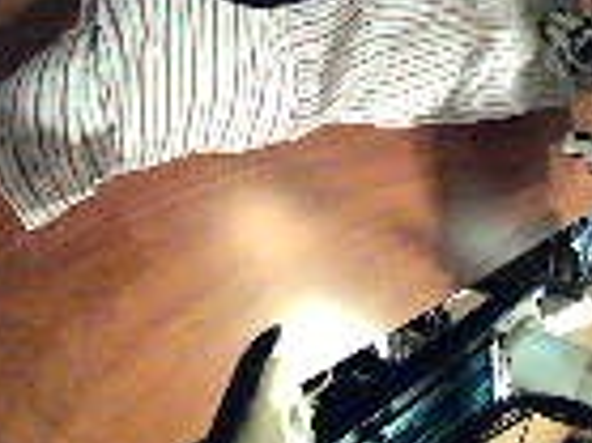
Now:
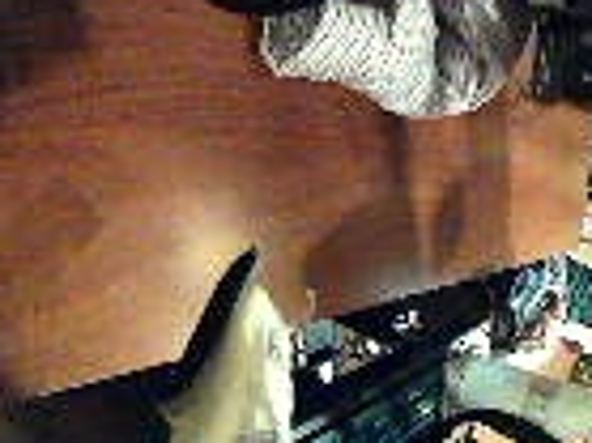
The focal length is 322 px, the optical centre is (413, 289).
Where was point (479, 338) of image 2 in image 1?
[530, 309]
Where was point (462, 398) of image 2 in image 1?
[511, 380]
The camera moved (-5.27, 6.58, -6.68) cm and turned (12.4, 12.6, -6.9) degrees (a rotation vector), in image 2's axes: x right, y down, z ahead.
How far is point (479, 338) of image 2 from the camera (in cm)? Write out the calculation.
Match in image 1: (530, 309)
Lens distortion: small
With the camera's turn undone = (530, 309) rotated by (-12.4, -12.6, 6.9) degrees = (450, 388)
Shift in y = 388 − 338 = 50 px
Pixels from centre = 388 − 289 = 99 px
Depth = (focal length × move down − pixels from centre × move ahead) / shift = (322 × 6.58 − 99 × (-6.68)) / 50 = (2118.76 − (-661.32)) / 50 = 2780.08 / 50 = 55.6 cm
